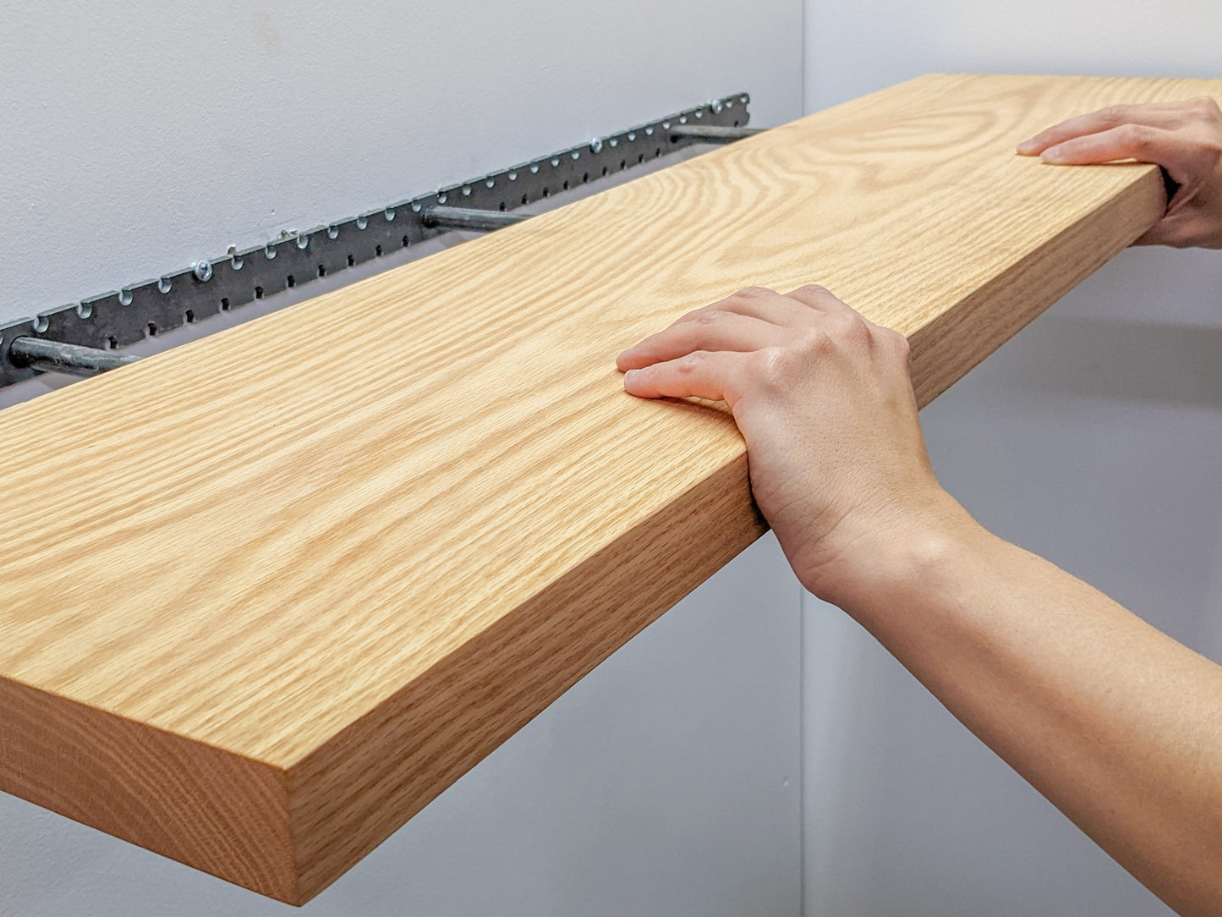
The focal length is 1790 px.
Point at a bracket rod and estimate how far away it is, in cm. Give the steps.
Position in the image: (63, 357)
Edge pixels: (8, 351), (139, 359)
Apparent span = sqrt((139 - 8)**2 + (359 - 351)**2) = 131 px
True span ~ 6.0 cm
Depth = focal length * true span / apparent span = 1790 * 6.0 / 131 = 82.0 cm
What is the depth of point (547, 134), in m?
1.207
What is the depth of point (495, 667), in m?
0.579
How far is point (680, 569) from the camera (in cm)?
65.3
